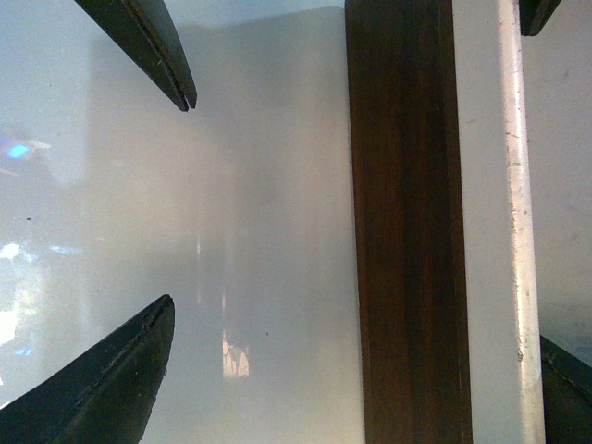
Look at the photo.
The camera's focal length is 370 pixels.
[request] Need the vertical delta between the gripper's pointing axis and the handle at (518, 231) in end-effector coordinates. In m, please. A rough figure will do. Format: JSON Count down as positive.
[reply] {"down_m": -0.03}
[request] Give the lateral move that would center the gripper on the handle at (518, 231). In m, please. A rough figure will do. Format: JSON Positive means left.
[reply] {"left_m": -0.03}
